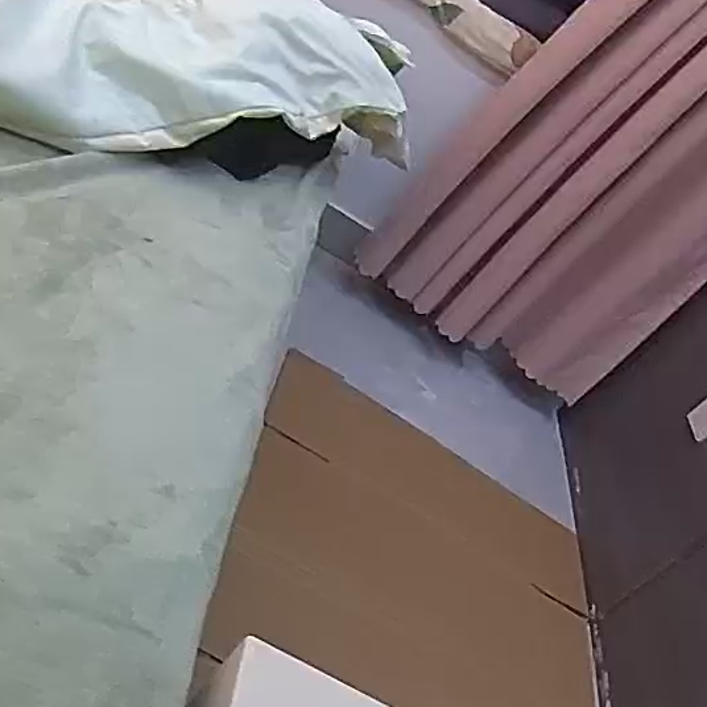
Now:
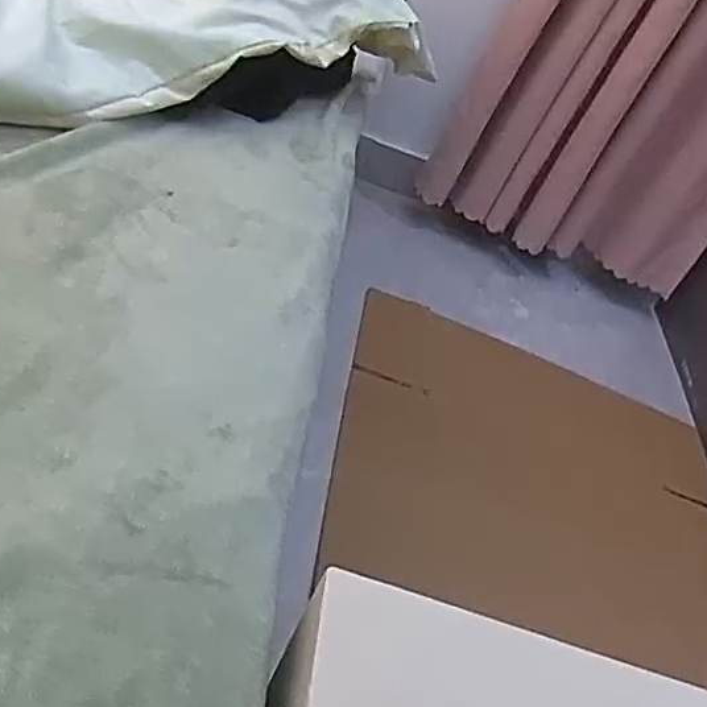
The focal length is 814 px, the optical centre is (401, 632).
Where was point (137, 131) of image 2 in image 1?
[127, 167]
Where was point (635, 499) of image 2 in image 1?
[505, 595]
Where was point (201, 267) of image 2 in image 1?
[166, 323]
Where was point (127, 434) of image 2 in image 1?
[84, 479]
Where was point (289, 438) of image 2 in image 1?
[223, 507]
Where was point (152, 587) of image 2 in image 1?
[92, 630]
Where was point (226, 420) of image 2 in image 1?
[171, 480]
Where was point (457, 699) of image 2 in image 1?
out of view
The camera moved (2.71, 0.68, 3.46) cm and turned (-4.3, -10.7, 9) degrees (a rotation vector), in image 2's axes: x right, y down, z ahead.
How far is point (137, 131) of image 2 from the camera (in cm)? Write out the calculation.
Match in image 1: (127, 167)
Lens distortion: too large to triangulate
Depth by eye ≈ 47.6 cm
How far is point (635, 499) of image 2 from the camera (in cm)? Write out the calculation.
Match in image 1: (505, 595)
Lens distortion: too large to triangulate
Depth by eye ≈ 125.5 cm
